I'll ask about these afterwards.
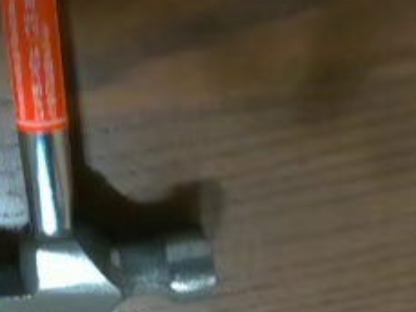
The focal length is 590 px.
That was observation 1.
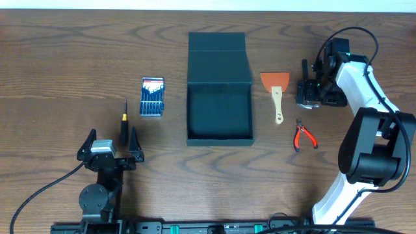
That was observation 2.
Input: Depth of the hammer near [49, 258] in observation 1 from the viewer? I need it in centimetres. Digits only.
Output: 11.2
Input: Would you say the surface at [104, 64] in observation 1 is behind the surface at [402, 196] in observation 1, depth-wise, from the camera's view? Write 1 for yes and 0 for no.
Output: 0
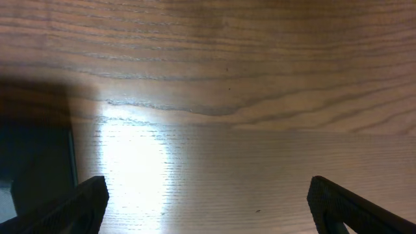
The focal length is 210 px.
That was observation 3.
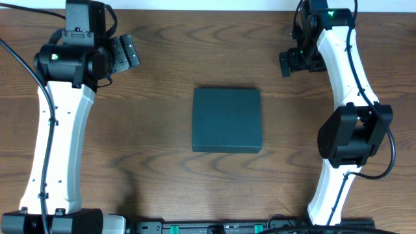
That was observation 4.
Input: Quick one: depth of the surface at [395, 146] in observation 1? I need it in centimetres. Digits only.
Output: 13.6
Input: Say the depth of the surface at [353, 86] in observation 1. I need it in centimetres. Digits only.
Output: 12.9
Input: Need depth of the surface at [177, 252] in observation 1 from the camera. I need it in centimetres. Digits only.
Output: 12.0
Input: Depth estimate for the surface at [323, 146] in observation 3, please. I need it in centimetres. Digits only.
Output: 25.2
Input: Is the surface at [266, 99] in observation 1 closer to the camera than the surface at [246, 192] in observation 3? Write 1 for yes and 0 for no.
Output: 1
